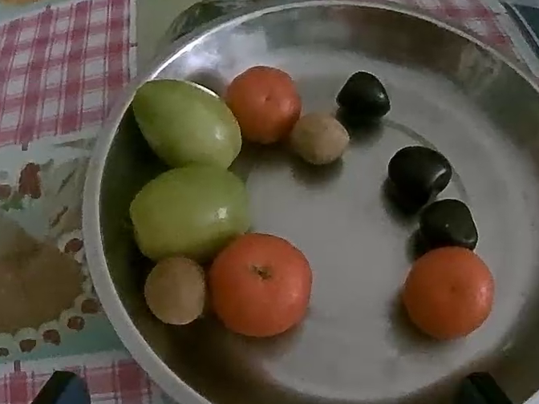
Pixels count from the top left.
[request] What distance is the round metal plate @ <352, 388> from the camera at?
[reply] Roughly 19 centimetres from the viewpoint.
[request] Does the brown fruit @ <174, 284> fit in 6 centimetres of space side to side?
[reply] yep
